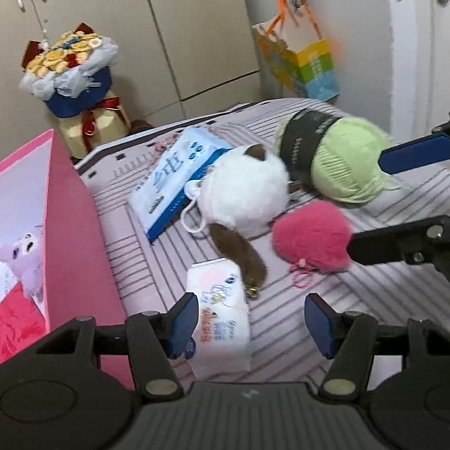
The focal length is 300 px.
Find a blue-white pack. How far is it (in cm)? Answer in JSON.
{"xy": [160, 196], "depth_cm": 28.8}
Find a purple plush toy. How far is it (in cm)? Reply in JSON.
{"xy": [22, 257], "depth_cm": 24.6}
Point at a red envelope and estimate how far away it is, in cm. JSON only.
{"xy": [16, 325], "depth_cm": 22.6}
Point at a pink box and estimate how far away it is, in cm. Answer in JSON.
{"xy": [33, 187], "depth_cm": 29.9}
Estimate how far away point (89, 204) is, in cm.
31.1
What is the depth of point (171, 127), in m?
0.516
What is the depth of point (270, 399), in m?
0.055
